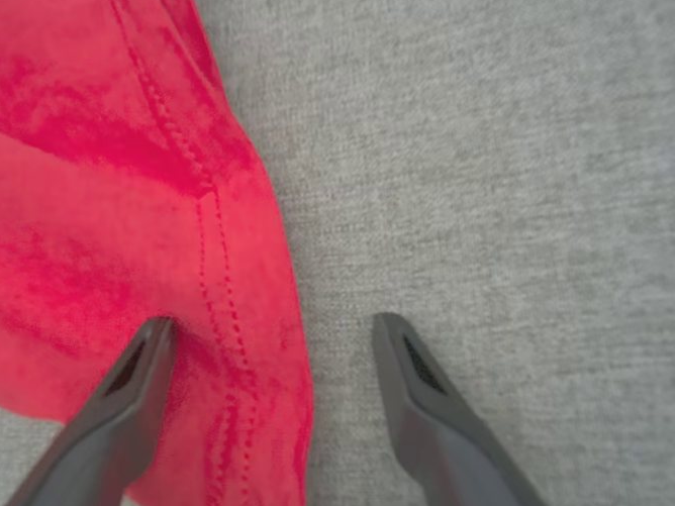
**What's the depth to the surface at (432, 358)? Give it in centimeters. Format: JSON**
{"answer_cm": 8.9}

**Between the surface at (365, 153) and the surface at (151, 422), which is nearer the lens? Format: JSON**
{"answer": "surface at (151, 422)"}

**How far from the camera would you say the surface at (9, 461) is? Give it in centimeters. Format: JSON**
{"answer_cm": 11.0}

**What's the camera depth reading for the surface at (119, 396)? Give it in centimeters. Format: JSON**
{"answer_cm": 7.8}

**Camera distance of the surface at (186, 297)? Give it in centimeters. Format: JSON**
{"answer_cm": 10.1}

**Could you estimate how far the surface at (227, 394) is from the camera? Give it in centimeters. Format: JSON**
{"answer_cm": 9.8}

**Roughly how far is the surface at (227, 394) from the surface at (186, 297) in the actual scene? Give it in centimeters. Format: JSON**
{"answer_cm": 2.2}

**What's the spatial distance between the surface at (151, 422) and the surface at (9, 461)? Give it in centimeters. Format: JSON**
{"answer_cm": 6.2}

